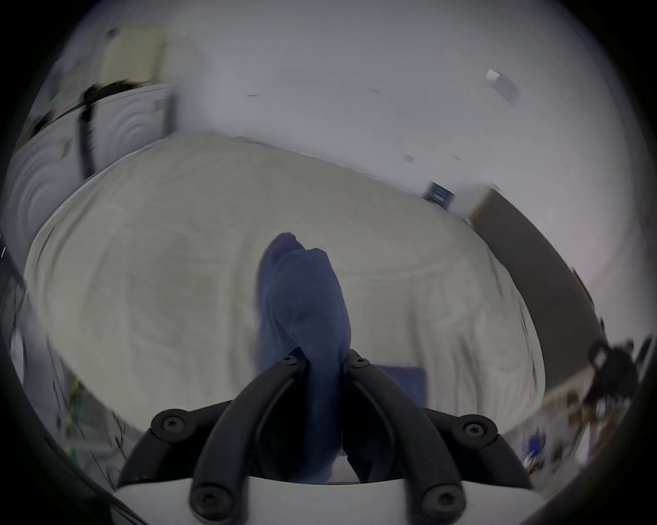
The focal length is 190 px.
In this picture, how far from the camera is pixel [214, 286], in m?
0.288m
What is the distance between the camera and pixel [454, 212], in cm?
112.8cm
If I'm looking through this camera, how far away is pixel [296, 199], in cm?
54.0cm
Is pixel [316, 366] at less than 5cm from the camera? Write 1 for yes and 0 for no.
0
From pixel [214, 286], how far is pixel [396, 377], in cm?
34.1cm
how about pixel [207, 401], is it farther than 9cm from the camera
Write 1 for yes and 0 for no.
1
